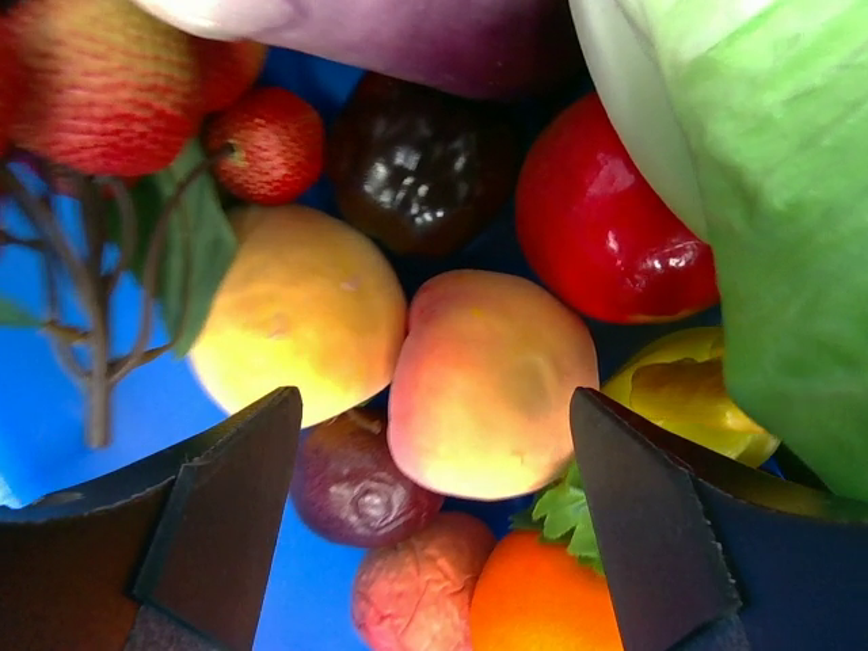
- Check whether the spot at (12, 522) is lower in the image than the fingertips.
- Yes.
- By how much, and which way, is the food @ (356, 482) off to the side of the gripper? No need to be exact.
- I'd say 3 centimeters to the left.
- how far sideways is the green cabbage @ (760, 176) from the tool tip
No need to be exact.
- 5 centimeters to the right to line up with the green cabbage @ (760, 176).
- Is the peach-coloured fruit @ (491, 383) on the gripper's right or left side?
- Right for the peach-coloured fruit @ (491, 383).
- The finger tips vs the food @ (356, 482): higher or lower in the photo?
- The finger tips are higher in the photo.
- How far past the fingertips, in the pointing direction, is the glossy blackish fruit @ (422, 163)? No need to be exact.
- Approx. 6 centimeters.
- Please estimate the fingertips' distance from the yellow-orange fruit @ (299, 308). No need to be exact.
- About 5 centimeters.
